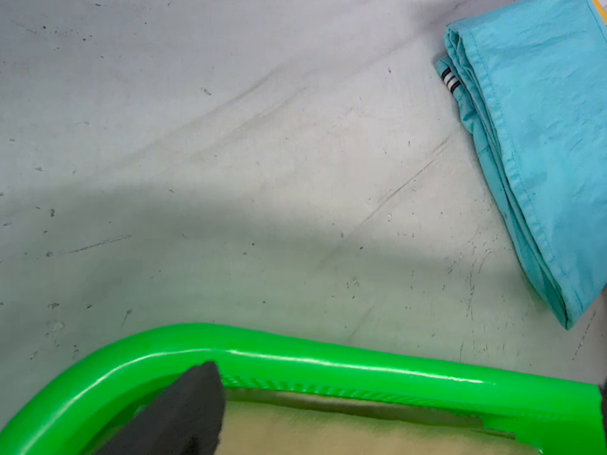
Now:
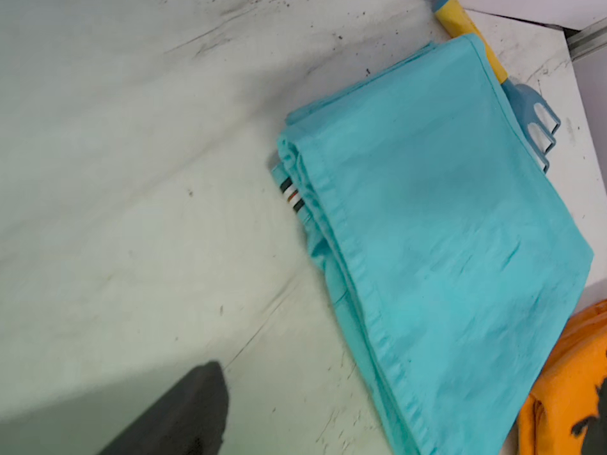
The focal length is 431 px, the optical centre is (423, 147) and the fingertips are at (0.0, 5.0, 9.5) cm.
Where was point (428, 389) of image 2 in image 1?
[548, 220]
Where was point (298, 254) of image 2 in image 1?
[453, 121]
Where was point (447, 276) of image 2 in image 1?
[561, 148]
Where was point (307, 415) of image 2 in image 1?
[462, 223]
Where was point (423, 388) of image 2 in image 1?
[544, 217]
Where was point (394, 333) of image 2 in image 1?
[523, 174]
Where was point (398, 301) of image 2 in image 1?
[525, 152]
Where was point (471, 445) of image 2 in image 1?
[582, 267]
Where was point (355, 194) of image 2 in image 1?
[496, 71]
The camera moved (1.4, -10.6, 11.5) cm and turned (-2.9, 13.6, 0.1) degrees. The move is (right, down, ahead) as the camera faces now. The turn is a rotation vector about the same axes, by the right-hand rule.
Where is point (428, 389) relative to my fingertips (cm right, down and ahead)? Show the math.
In image 1: (548, 220)
Lens distortion: small
With the camera's turn undone = (548, 220) rotated by (2.9, -13.6, -0.1) degrees = (442, 195)
Shift in y = 195 - 389 = -194 px
Pixels from centre = 195 - 147 = 48 px
Depth = (focal length * move down - pixels from centre * move ahead) / shift = (431 * (-10.6) - 48 * 11.5) / (-194) = (-4568.6 - 552) / (-194) = -5120.6 / (-194) = 26.4 cm
Right of the camera: about 0.3 cm
Down from the camera: about 13.9 cm
From the fingertips = (right, down, depth) - fingertips = (0.3, 13.9, 26.4) - (0.0, 5.0, 9.5) = (0.3, 8.9, 16.9) cm
Would closing now pinch that exact spot? no
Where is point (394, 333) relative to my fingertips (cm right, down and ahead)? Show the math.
In image 1: (523, 174)
Lens distortion: small
With the camera's turn undone = (523, 174) rotated by (2.9, -13.6, -0.1) degrees = (419, 152)
Shift in y = 152 - 333 = -181 px
Pixels from centre = 152 - 147 = 5 px
Depth = (focal length * move down - pixels from centre * move ahead) / shift = (431 * (-10.6) - 5 * 11.5) / (-181) = (-4568.6 - 57.5) / (-181) = -4626.1 / (-181) = 25.6 cm
Right of the camera: about -1.7 cm
Down from the camera: about 10.4 cm
From the fingertips = (right, down, depth) - fingertips = (-1.7, 10.4, 25.6) - (0.0, 5.0, 9.5) = (-1.7, 5.4, 16.1) cm
Would closing now pinch that exact spot? no
